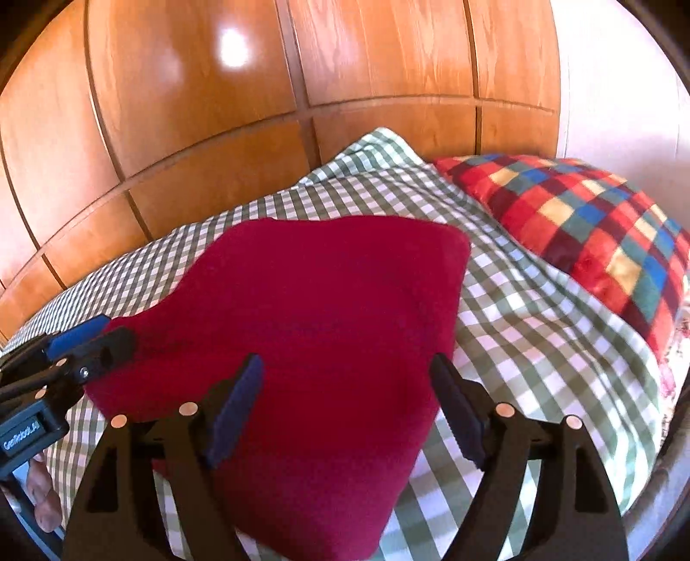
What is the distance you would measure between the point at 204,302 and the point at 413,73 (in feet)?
1.754

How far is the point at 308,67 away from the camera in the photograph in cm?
34.1

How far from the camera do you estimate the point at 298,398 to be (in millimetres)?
120

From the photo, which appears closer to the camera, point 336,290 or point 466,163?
point 336,290

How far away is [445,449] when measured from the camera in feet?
0.442

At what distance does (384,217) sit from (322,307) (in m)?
0.115

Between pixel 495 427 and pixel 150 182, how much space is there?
0.594 meters

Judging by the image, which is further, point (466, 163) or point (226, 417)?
point (466, 163)

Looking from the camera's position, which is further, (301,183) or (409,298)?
(301,183)

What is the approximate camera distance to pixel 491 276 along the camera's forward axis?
0.233 metres

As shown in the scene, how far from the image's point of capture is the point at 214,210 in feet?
1.559

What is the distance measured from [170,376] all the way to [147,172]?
1.547 ft

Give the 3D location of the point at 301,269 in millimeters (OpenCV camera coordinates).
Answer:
(-30, -16, 185)

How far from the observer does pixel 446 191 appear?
36.4 cm

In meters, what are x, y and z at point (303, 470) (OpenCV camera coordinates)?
(-0.017, 0.073, 0.093)

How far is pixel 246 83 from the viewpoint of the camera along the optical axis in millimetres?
334

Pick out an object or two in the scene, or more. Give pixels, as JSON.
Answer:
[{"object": "multicoloured checked pillow", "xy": [595, 242]}]

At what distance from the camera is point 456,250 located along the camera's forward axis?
21.1cm
